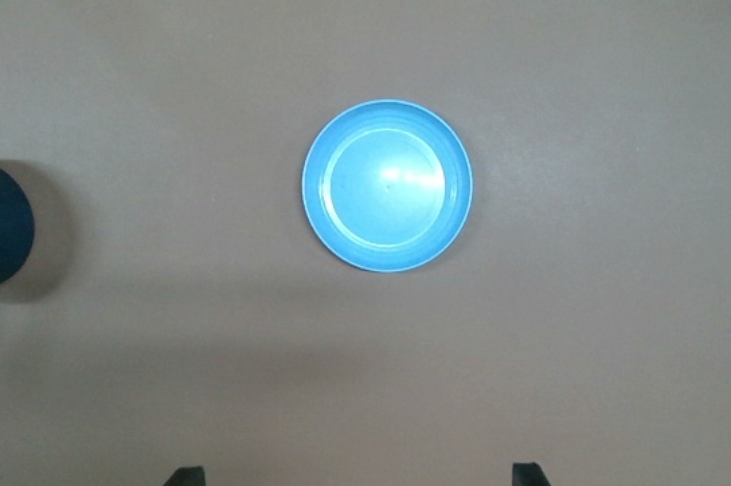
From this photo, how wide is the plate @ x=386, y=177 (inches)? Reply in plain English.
The width across the plate @ x=386, y=177 works out to 7.8 in.
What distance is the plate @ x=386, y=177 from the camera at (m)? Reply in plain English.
In camera coordinates, the plate @ x=386, y=177 has a depth of 0.621 m.
